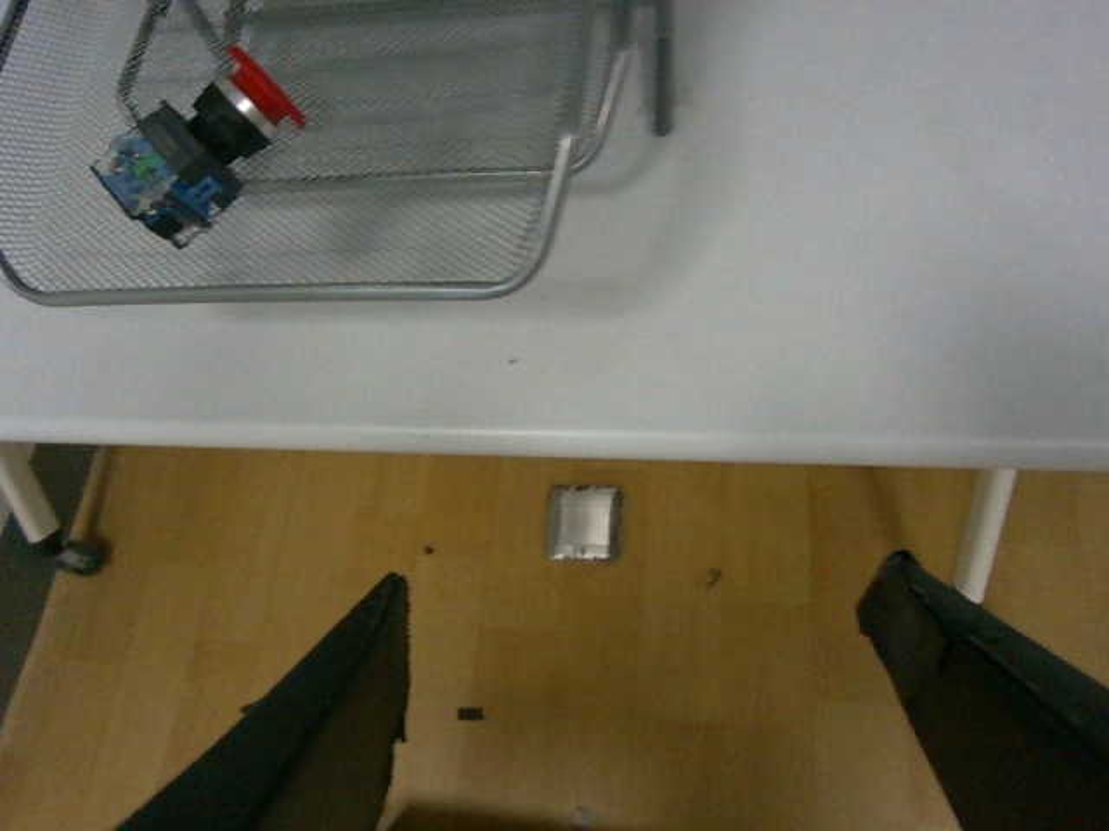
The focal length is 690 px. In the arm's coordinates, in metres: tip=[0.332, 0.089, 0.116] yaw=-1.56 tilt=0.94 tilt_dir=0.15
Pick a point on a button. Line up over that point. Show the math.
Button: pixel (189, 148)
Spot straight below the gripper: (684, 705)
Gap right in the picture ≈ -0.174 m
Gap up in the picture ≈ 0.190 m
Picture right, in the arm's axes = (cos(yaw), sin(yaw)) = (cos(-1.56), sin(-1.56)) = (0.011, -1.000)
Picture up, in the arm's axes = (-sin(yaw), cos(yaw)) = (1.000, 0.011)
Move = gap right × picture right + gap up × picture up = -0.174 × (0.011, -1.000) + 0.190 × (1.000, 0.011) = (0.188, 0.176) m
New position = tip + move = (0.332, 0.089) + (0.188, 0.176) = (0.520, 0.265) m
Distance to move = √(0.188² + 0.176²) = 0.258 m
Lined up already (within 0.02 m)? 0.258 ≥ 0.02, so no
